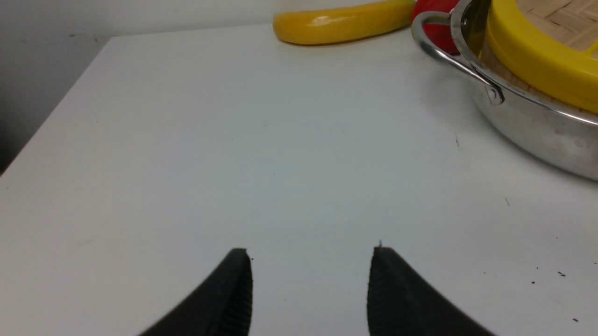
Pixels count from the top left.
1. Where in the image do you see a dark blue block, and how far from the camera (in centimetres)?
No dark blue block in this image.
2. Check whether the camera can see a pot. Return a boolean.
True
